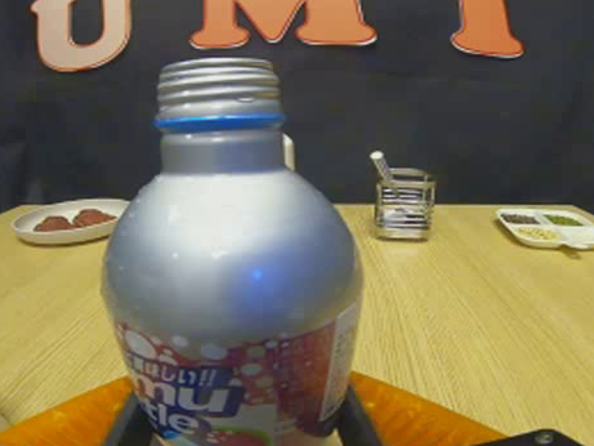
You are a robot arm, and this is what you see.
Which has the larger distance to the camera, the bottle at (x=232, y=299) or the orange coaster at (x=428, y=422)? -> That would be the orange coaster.
